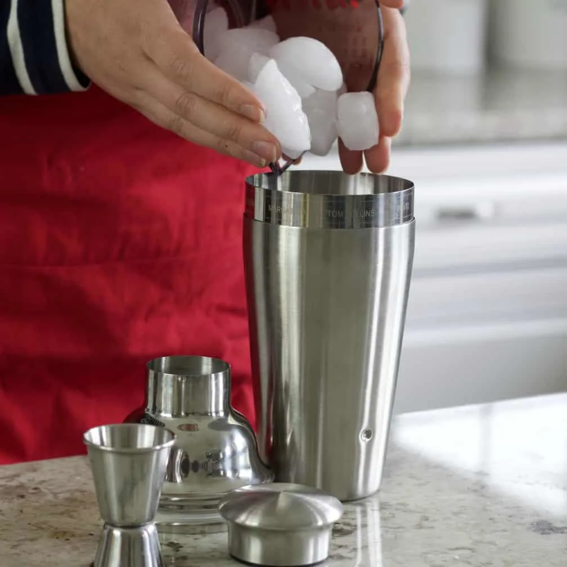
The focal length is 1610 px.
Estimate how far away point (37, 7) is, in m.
0.91
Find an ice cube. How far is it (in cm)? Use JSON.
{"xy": [282, 109], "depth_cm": 83.7}
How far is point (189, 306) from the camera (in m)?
1.04
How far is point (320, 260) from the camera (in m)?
0.80
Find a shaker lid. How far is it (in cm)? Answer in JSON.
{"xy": [280, 507], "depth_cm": 74.9}
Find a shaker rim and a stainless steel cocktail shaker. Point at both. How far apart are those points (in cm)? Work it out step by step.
Shaker rim: pixel (332, 181), depth ≈ 88.9 cm
Stainless steel cocktail shaker: pixel (327, 320), depth ≈ 81.1 cm
Difference in the image plane ≈ 7.5 cm
Depth difference = 88.9 - 81.1 = 7.8 cm
Total distance = sqrt(difference in the image plane^2 + depth difference^2) = sqrt(7.5^2 + 7.8^2) = 10.8 cm
